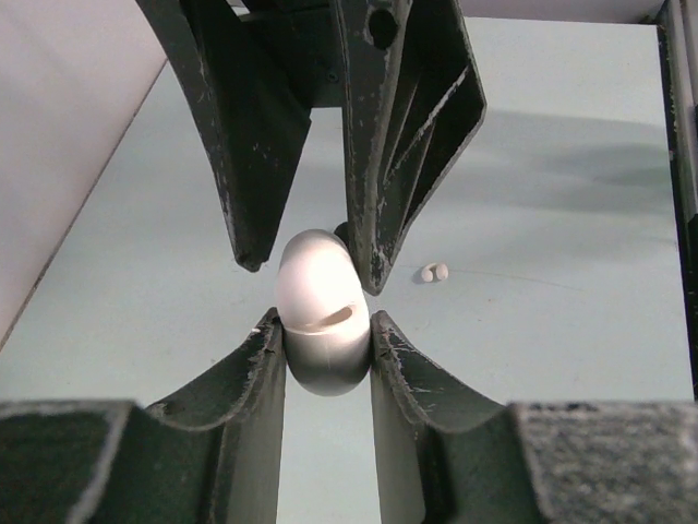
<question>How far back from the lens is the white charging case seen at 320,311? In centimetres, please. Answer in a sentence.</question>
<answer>Looking through the camera, the white charging case seen at 320,311 is about 12.0 centimetres away.</answer>
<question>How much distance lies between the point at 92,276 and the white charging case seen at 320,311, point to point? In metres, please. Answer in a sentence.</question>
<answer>The distance from the point at 92,276 to the white charging case seen at 320,311 is 0.525 metres.</answer>
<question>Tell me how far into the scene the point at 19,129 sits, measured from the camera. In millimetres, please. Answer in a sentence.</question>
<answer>The range from the camera to the point at 19,129 is 510 millimetres.</answer>
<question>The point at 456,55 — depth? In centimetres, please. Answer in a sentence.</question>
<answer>Measured from the camera, the point at 456,55 is 14.6 centimetres away.</answer>
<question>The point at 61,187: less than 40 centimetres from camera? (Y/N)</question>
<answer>N</answer>
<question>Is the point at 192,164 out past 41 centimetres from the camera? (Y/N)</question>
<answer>Y</answer>
